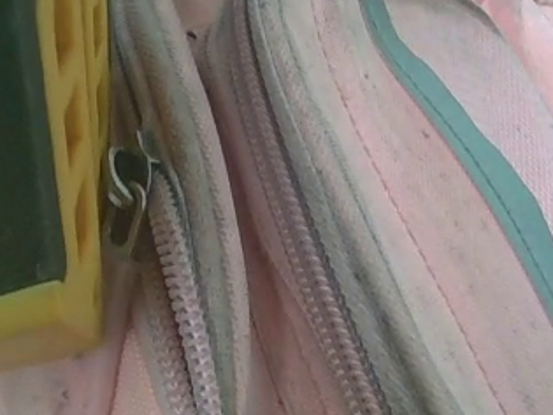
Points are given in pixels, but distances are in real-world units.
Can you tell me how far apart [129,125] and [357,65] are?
0.048 meters

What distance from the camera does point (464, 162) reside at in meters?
0.135

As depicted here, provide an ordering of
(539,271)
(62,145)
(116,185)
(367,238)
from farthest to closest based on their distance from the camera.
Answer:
(539,271) → (367,238) → (116,185) → (62,145)

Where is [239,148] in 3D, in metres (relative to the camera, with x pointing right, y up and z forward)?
(-0.006, 0.010, 0.114)

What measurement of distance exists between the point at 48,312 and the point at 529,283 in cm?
9.4

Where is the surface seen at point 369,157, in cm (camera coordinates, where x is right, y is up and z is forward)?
(1.6, 0.9, 12.2)

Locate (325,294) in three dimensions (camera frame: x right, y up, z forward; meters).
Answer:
(0.007, -0.013, 0.103)

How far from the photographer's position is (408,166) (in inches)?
5.04

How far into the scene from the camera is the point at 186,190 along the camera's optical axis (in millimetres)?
99

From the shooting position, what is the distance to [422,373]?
3.98 inches

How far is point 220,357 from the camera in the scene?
0.090m

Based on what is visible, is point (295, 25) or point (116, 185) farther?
point (295, 25)

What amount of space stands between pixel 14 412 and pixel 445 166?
0.087m

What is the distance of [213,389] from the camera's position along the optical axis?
0.086 metres

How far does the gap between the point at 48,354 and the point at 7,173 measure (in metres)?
0.027

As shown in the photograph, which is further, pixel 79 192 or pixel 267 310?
pixel 267 310

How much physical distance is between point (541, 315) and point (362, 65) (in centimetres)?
5.5

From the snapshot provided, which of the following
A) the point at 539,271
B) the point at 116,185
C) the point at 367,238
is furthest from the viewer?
the point at 539,271

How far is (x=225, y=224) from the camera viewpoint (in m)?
0.100

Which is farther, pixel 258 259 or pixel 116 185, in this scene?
pixel 258 259

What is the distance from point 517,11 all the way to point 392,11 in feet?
0.466

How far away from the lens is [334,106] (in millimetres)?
121

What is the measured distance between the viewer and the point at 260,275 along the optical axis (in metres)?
0.110
